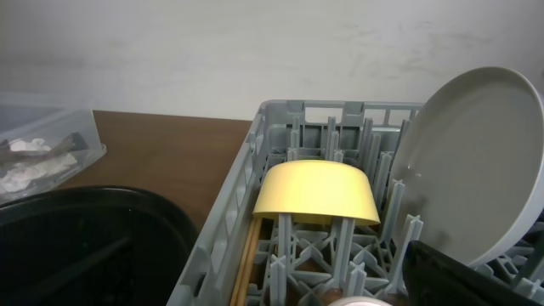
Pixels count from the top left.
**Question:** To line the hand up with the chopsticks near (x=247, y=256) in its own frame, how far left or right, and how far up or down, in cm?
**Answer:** 2.3 cm to the left, 14.3 cm down

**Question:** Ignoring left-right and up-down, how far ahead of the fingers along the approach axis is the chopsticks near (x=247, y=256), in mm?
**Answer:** 141 mm

